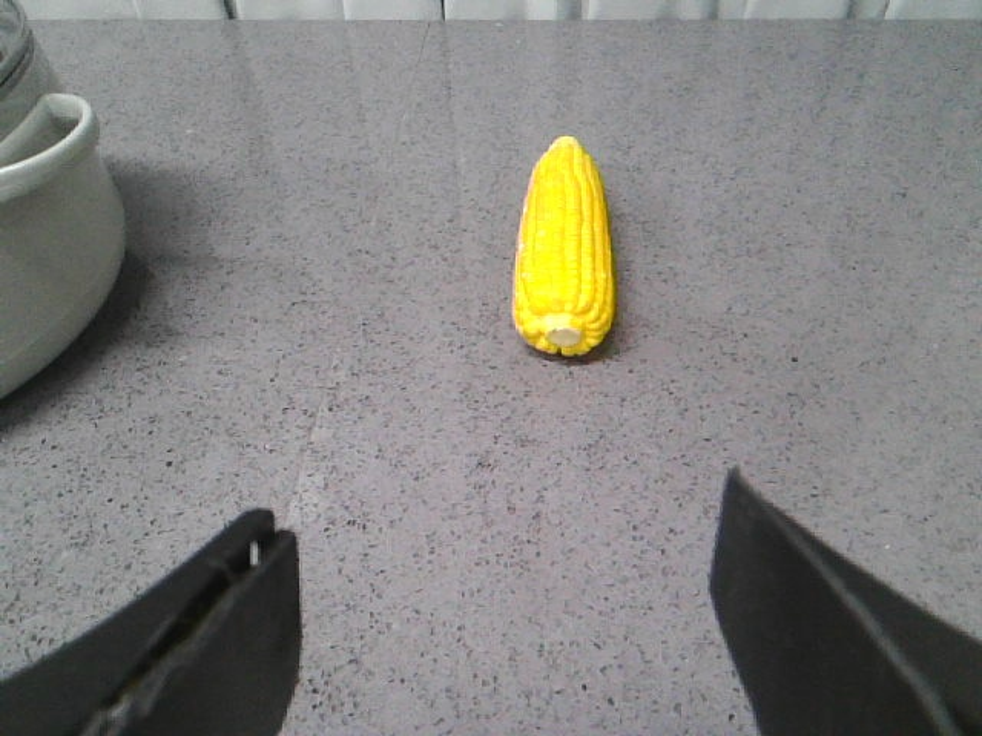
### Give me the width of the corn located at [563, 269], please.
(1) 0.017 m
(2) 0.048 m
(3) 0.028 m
2

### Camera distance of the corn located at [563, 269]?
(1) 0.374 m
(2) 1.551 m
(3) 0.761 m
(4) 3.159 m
1

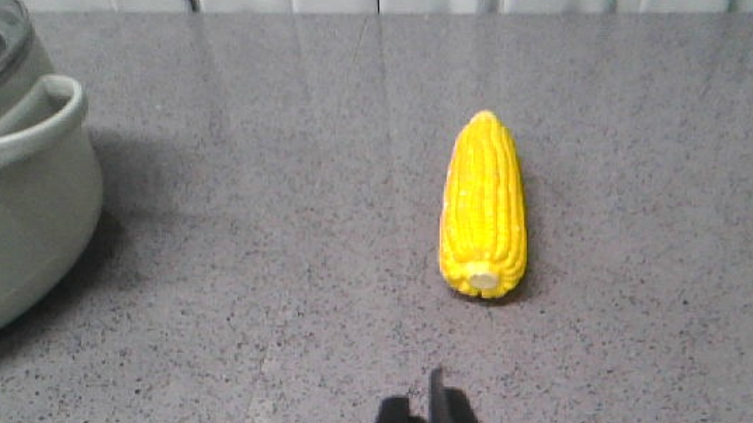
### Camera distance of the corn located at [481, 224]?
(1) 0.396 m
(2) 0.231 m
1

